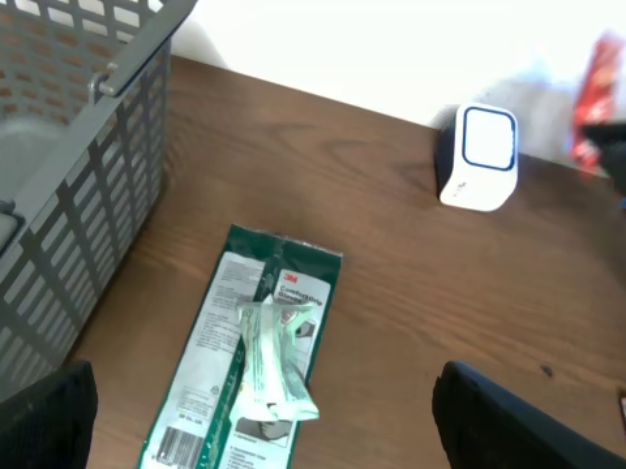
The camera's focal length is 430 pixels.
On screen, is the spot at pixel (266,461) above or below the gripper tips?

Below

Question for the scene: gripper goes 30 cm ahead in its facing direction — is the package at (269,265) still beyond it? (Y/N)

Y

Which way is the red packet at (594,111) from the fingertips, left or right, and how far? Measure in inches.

Right by 11.9 in

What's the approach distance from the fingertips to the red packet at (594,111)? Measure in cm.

32.4 cm

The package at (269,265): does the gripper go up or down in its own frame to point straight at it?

Down

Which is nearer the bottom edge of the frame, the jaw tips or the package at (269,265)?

The jaw tips

